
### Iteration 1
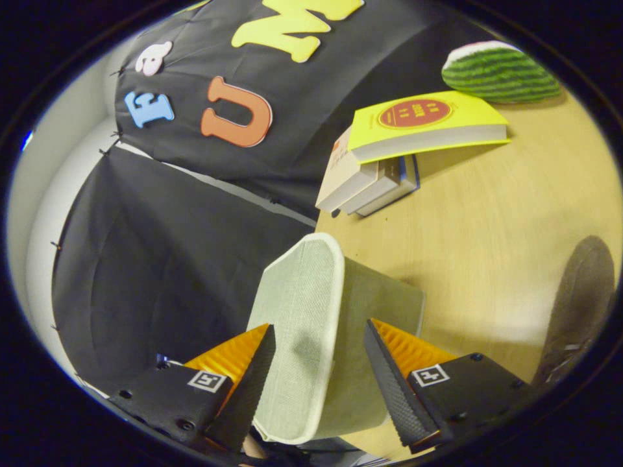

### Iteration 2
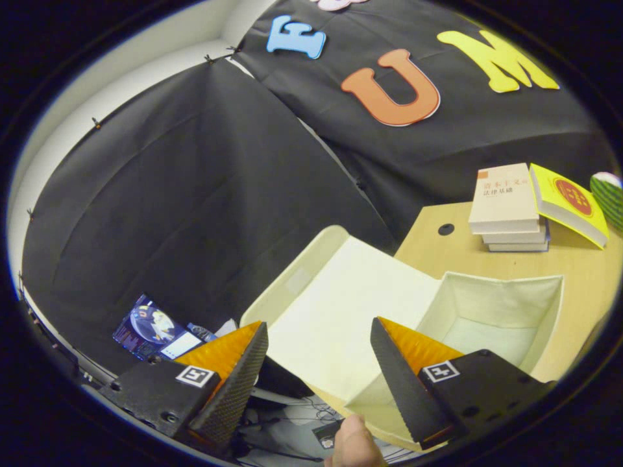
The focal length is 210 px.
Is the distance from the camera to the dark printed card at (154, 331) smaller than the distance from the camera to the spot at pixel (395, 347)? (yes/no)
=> No.
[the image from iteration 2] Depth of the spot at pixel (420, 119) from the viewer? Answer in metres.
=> 0.541 m, roughly.
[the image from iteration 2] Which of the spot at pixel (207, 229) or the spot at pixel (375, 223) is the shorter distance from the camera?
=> The spot at pixel (207, 229) sits closer.
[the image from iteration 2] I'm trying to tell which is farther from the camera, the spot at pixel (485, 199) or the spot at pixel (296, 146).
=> The spot at pixel (296, 146) is more distant.
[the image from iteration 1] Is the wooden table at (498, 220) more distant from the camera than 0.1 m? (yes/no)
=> Yes.
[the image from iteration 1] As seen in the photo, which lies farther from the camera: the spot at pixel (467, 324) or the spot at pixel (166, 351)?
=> Probably the spot at pixel (166, 351).
